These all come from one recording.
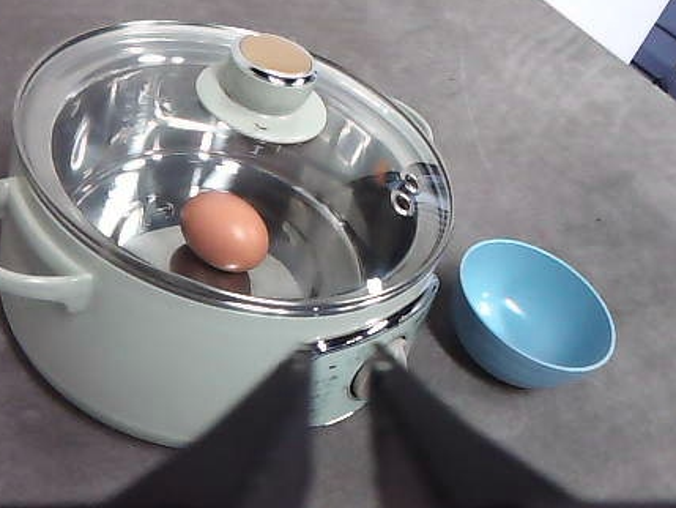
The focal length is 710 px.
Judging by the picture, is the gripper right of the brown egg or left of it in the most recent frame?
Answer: Right.
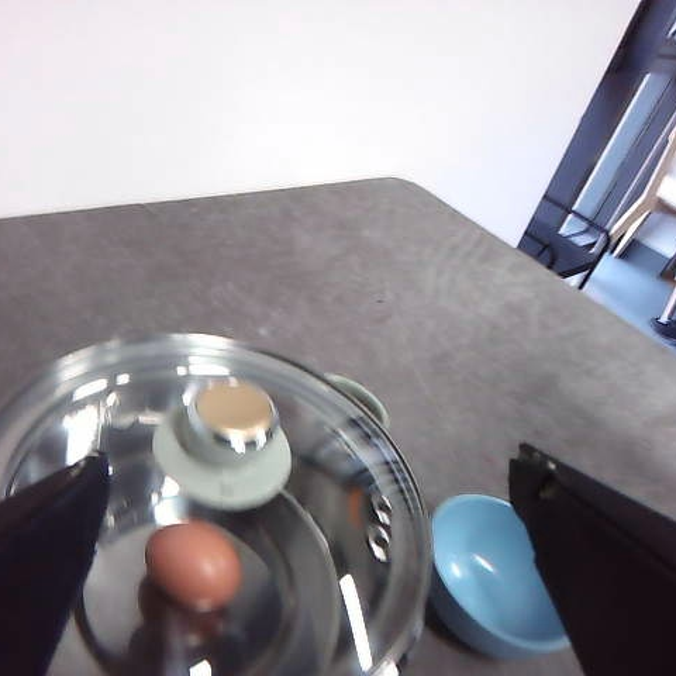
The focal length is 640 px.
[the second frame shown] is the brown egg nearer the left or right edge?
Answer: Left.
